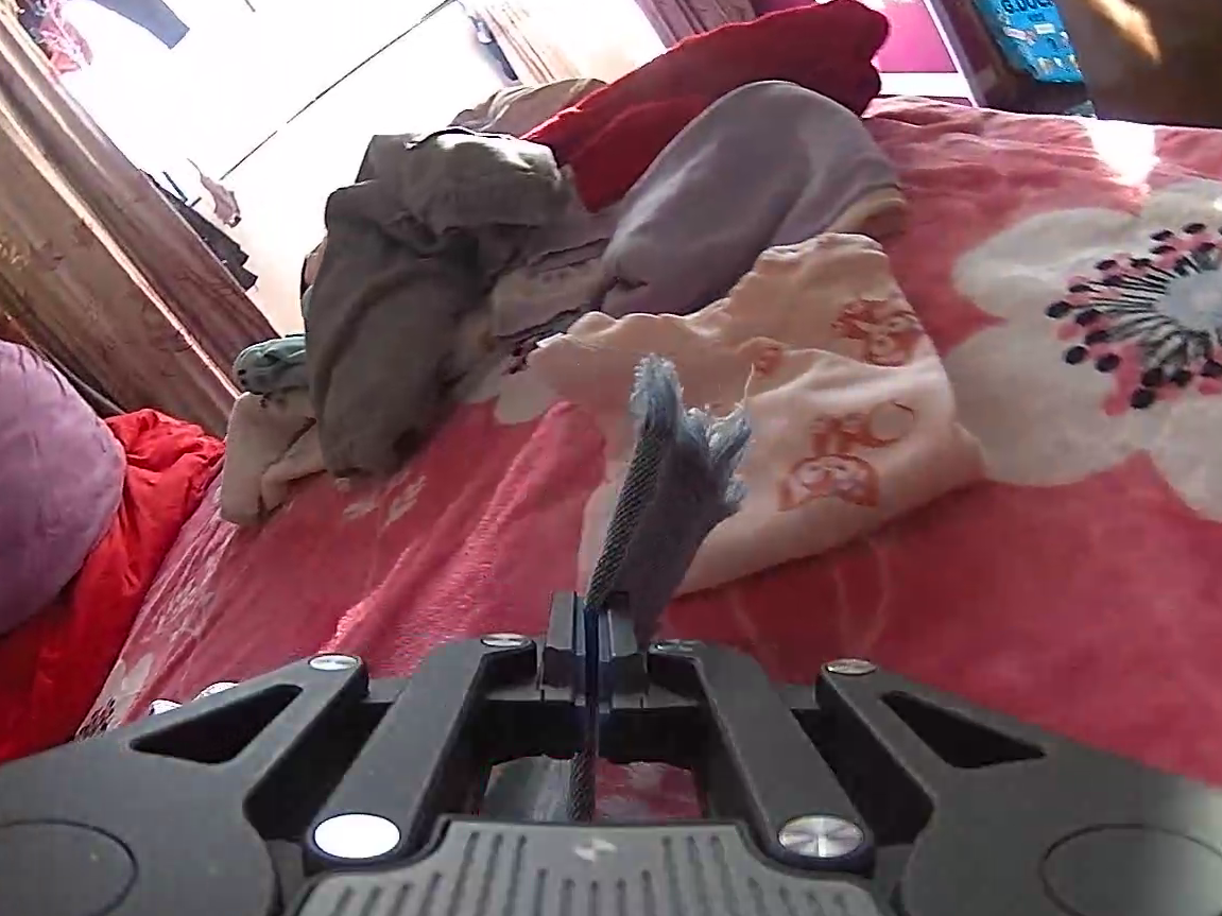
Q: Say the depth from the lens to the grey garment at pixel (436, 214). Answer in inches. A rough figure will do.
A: 24 inches
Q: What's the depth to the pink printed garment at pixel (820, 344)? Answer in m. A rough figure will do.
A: 0.32 meters
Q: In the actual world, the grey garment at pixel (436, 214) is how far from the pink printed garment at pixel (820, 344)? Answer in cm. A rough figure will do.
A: 39 centimeters
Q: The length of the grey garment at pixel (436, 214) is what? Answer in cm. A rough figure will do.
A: 27 centimeters
